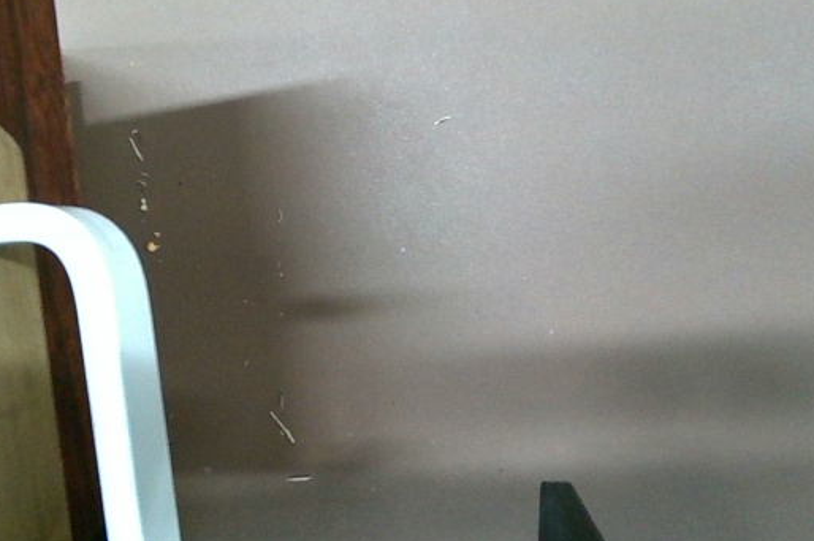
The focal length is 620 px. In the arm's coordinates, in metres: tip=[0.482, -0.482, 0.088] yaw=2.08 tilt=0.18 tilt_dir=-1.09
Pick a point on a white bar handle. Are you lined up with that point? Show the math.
White bar handle: pixel (97, 253)
Where the gripper would land: (416, 393)
Error right in the picture ≈ -0.034 m
Error up in the picture ≈ 0.070 m
Picture right, in the arm's axes = (cos(yaw), sin(yaw)) = (cos(2.08), sin(2.08)) = (-0.487, 0.873)
Picture up, in the arm's axes = (-sin(yaw), cos(yaw)) = (-0.873, -0.487)
Move = error right × picture right + error up × picture up = -0.034 × (-0.487, 0.873) + 0.070 × (-0.873, -0.487) = (-0.045, -0.064) m
Target = tip + move = (0.482, -0.482) + (-0.045, -0.064) = (0.437, -0.546) m
Distance to move = √((-0.045)² + (-0.064)²) = 0.078 m
Lined up (within 0.02 m)? 0.078 ≥ 0.02, so no
